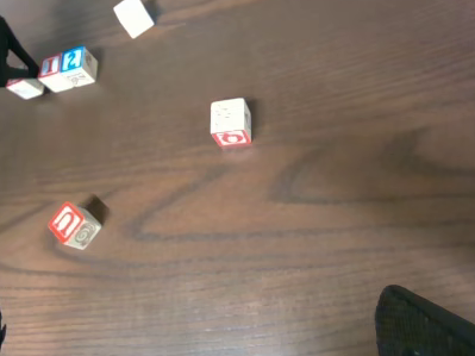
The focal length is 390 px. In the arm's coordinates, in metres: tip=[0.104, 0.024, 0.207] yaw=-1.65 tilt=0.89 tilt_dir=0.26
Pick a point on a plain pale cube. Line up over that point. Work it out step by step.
Plain pale cube: pixel (133, 17)
Going straight down, the gripper lands at: (295, 329)
Error right in the image ≈ -0.141 m
Error up in the image ≈ 0.324 m
Image right, in the arm's axes = (cos(yaw), sin(yaw)) = (cos(-1.65), sin(-1.65)) = (-0.079, -0.997)
Image up, in the arm's axes = (-sin(yaw), cos(yaw)) = (0.997, -0.079)
Move = error right × image right + error up × image up = -0.141 × (-0.079, -0.997) + 0.324 × (0.997, -0.079) = (0.334, 0.115) m
Target = tip + move = (0.104, 0.024) + (0.334, 0.115) = (0.438, 0.139) m
Length of the move = √(0.334² + 0.115²) = 0.353 m
Lined up to begin with (within 0.02 m)? 0.353 ≥ 0.02, so no
